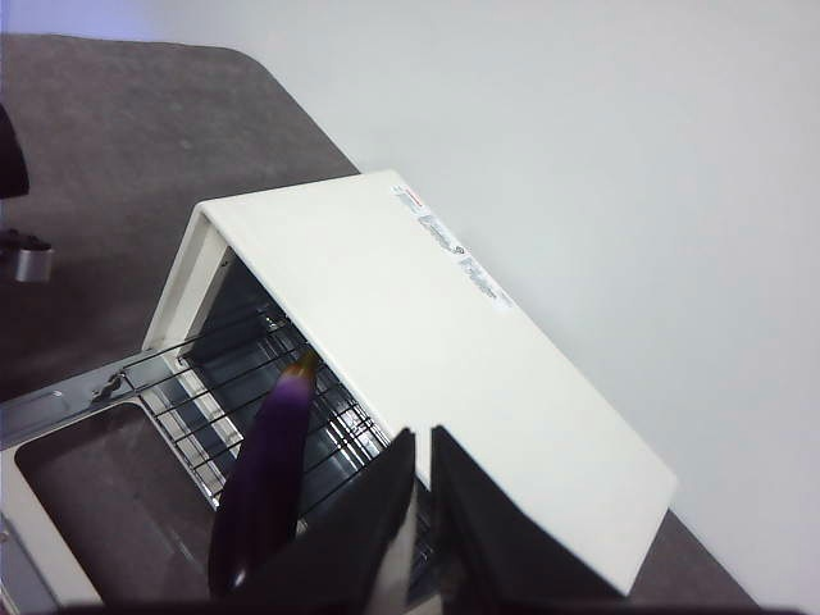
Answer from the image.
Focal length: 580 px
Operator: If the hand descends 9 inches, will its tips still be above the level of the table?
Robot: Yes.
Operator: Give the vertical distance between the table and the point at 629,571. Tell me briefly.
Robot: The point at 629,571 is 8.0 inches above the table.
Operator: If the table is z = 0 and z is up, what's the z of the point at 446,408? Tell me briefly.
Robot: Relative to the table, the height of the point at 446,408 is 8.0 inches.
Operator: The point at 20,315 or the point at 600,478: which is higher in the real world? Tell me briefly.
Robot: Of the point at 20,315 and the point at 600,478, the point at 600,478 is higher.
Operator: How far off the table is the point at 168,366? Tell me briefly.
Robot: Measured up from the table, the point at 168,366 is at 1.6 inches.
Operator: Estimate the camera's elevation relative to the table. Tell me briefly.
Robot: The lens's height over the table is 18.0 inches.
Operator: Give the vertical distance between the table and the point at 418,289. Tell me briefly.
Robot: Measured up from the table, the point at 418,289 is at 7.9 inches.
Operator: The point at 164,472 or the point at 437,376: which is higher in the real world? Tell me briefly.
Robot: The one that's higher is the point at 437,376.
